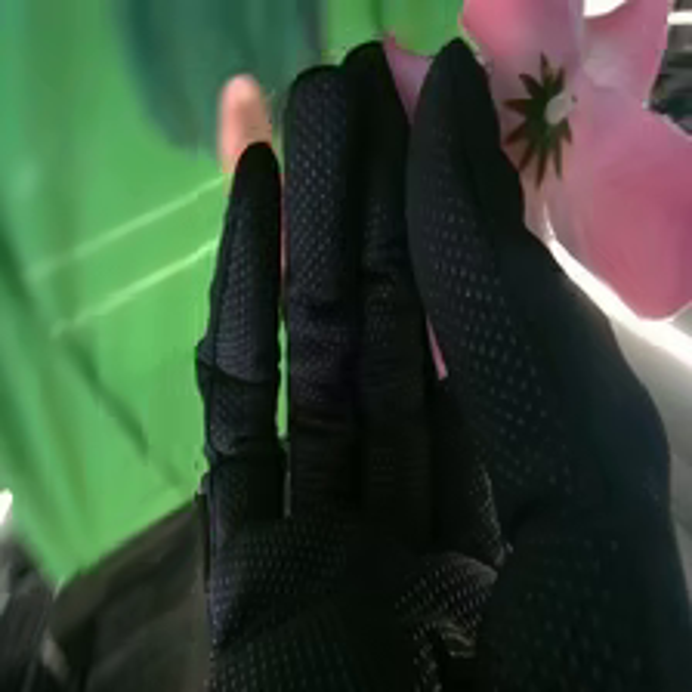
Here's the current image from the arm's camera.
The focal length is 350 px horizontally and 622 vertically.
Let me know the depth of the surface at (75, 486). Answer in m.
1.215 metres
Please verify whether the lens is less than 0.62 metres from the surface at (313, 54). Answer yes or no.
no
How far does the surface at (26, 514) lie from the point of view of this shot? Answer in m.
1.163 metres
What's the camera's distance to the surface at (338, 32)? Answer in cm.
113.0 centimetres
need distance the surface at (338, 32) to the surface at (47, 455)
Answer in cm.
124.5 centimetres
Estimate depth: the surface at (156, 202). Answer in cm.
110.0 centimetres
